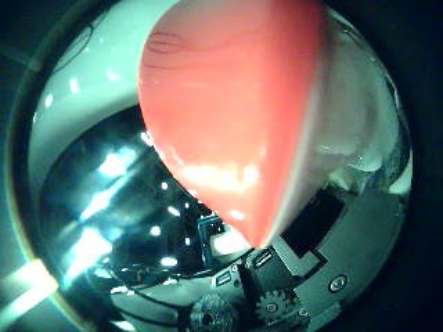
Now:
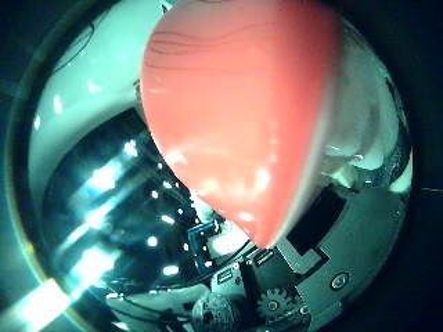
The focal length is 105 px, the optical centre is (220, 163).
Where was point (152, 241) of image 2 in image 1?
[156, 231]
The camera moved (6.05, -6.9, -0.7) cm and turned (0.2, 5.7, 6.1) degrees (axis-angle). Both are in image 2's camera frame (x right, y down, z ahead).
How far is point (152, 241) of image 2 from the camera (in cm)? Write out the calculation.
In image 1: (156, 231)
Lens distortion: too large to triangulate
Estimated depth ≈ 237.2 cm
